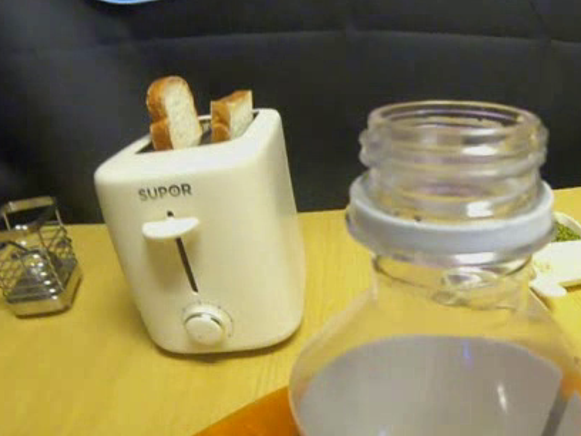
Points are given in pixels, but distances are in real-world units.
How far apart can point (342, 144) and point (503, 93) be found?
26.0 centimetres

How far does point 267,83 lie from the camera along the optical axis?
618mm

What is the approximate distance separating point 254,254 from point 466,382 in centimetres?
22.6

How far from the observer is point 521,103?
625 mm

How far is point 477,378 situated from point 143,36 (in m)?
0.653

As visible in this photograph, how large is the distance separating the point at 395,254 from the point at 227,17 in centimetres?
60.6

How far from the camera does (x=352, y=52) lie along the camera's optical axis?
1.973ft

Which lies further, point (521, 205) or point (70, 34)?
point (70, 34)

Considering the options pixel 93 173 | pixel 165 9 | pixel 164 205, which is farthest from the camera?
pixel 93 173

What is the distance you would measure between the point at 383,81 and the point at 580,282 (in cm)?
41.7

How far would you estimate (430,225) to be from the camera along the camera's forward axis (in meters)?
0.071

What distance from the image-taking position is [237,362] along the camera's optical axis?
0.327 metres

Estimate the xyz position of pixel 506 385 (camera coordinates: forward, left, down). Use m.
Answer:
(0.076, -0.038, 0.038)

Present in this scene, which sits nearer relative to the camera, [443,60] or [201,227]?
[201,227]

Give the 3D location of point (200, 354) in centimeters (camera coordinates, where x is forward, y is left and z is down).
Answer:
(34.1, 7.5, 11.7)

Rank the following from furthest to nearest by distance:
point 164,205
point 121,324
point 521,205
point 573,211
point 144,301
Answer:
1. point 573,211
2. point 121,324
3. point 144,301
4. point 164,205
5. point 521,205

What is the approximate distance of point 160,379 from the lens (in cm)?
31.5

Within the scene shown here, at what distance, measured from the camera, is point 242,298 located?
308mm

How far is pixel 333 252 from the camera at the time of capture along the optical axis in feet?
1.568

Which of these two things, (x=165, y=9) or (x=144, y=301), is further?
(x=165, y=9)

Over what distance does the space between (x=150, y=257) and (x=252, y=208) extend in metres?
0.079

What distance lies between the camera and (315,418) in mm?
93

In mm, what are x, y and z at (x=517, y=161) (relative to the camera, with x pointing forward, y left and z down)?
(66, -35, -10)
